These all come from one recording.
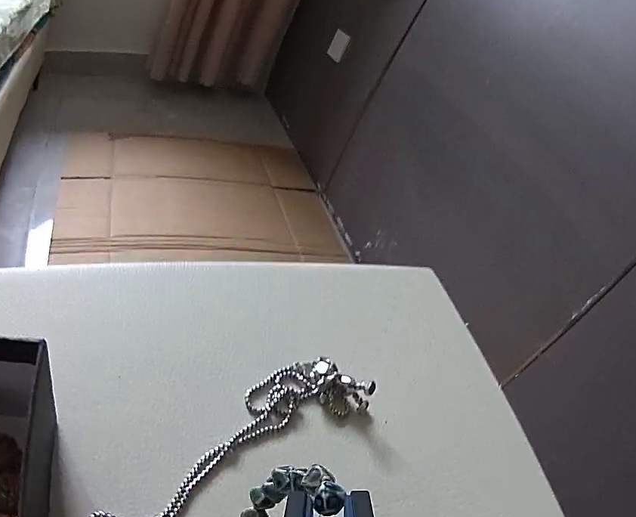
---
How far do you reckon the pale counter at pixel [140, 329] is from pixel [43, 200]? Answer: Around 87 centimeters.
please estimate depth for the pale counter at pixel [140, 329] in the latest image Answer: Around 23 centimeters.
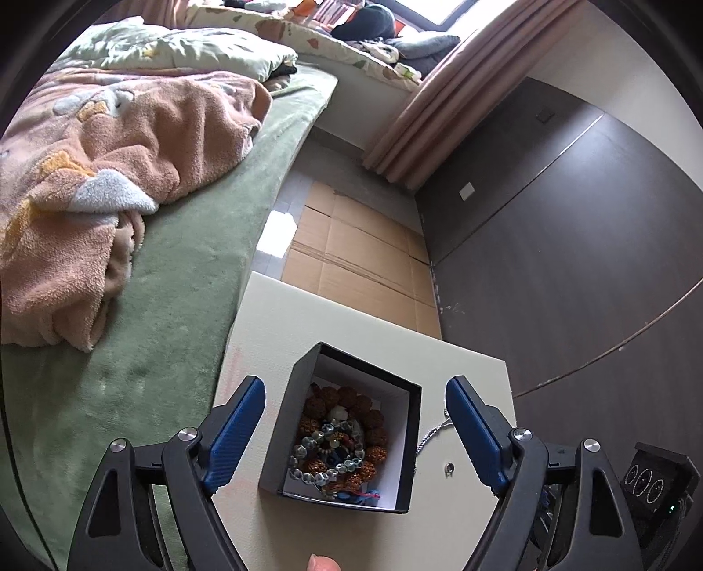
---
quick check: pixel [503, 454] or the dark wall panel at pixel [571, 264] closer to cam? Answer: Pixel [503, 454].
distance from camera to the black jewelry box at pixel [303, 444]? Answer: Around 18 centimeters.
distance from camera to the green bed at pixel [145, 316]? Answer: Around 18 centimeters.
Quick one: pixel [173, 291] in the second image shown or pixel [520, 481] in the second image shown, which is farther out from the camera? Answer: Pixel [173, 291] in the second image shown.
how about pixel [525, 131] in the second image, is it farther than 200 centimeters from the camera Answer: No.
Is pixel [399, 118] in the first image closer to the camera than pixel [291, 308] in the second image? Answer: No.
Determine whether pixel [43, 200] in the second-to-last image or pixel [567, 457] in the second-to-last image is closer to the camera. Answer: Pixel [567, 457] in the second-to-last image.
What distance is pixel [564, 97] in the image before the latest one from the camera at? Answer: Around 63 centimeters.
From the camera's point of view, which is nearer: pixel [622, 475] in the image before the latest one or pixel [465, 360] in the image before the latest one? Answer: Pixel [465, 360] in the image before the latest one.
